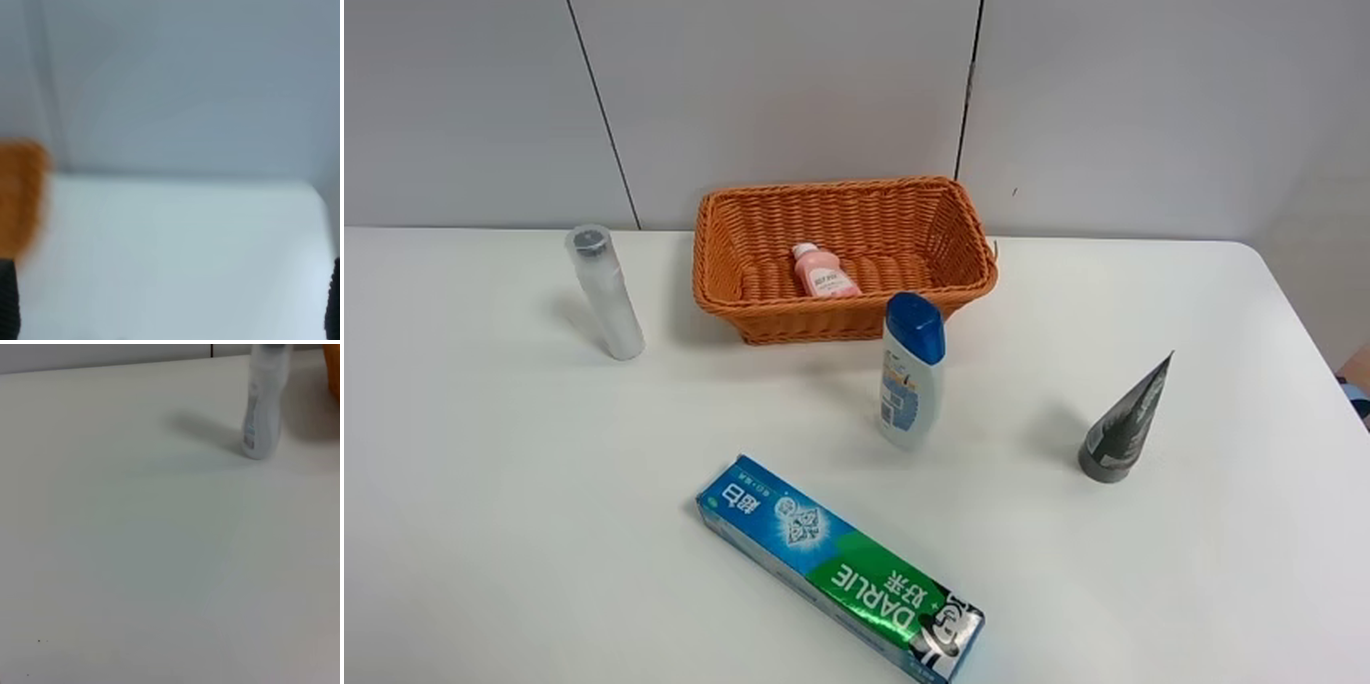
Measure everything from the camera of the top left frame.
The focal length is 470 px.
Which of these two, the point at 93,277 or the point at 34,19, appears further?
the point at 93,277

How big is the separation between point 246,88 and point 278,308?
28.0cm

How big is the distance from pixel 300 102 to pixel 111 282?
0.336 meters

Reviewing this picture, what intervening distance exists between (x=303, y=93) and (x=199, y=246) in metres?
0.246

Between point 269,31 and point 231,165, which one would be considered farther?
point 231,165

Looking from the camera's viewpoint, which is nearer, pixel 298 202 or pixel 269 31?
pixel 269 31

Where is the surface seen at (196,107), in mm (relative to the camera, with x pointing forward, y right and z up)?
(615, 34, 81)

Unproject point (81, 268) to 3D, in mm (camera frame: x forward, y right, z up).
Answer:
(632, -119, -131)

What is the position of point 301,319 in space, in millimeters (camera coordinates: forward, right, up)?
(601, 164, -187)

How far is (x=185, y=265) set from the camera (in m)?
0.645

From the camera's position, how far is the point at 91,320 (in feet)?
1.917

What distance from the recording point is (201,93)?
23.47 inches

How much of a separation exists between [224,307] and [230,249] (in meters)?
0.089

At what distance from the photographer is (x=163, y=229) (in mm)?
683

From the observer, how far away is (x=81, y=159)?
0.706 meters

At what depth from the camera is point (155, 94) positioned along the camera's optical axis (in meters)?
0.597

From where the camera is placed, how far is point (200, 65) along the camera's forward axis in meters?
0.558

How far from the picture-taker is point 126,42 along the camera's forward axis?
53.2cm

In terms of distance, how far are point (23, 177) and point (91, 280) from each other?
0.169m

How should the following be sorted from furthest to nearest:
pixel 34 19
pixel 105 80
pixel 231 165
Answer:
pixel 231 165, pixel 105 80, pixel 34 19

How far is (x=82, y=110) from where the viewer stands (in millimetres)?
622

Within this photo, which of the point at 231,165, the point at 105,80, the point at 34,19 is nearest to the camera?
the point at 34,19
